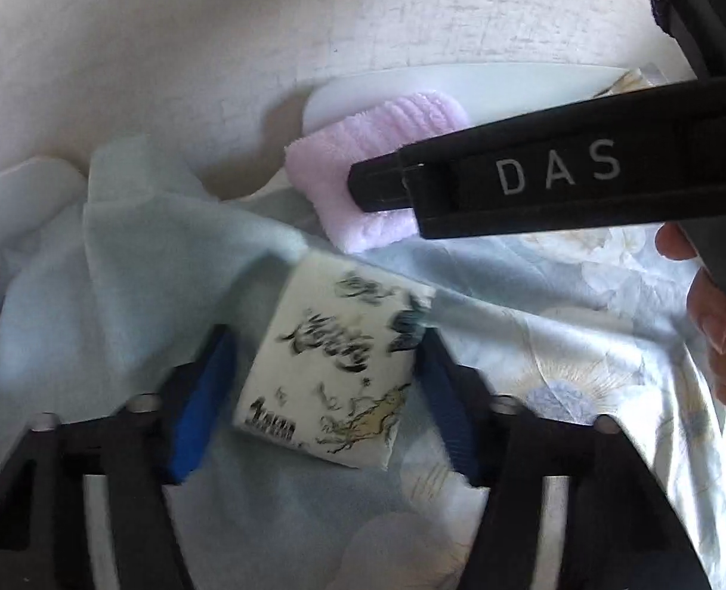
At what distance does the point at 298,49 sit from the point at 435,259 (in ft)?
0.331

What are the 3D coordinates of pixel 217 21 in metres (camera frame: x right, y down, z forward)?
(-0.052, -0.101, 0.100)

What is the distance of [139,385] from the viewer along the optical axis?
104mm

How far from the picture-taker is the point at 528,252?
0.500 ft

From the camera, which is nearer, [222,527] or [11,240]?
[222,527]

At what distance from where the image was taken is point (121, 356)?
0.104 m

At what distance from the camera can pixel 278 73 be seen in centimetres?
12.8

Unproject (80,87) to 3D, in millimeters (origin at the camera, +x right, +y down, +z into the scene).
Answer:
(-116, -85, 100)

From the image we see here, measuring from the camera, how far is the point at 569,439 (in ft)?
0.231

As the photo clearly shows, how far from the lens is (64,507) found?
4.5cm

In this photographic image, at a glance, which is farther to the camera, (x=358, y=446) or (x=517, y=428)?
(x=358, y=446)

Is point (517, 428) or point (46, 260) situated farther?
point (46, 260)

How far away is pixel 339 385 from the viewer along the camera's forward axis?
0.104m

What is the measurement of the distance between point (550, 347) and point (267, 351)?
0.356 feet

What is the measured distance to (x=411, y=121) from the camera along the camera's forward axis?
132 millimetres

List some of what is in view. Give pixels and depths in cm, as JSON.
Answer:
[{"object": "floral cloth", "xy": [566, 354], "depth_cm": 13.5}, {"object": "white tissue packet", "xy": [334, 372], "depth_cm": 10.5}]

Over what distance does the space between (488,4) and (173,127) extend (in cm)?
15.2

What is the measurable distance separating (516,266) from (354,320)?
0.082m
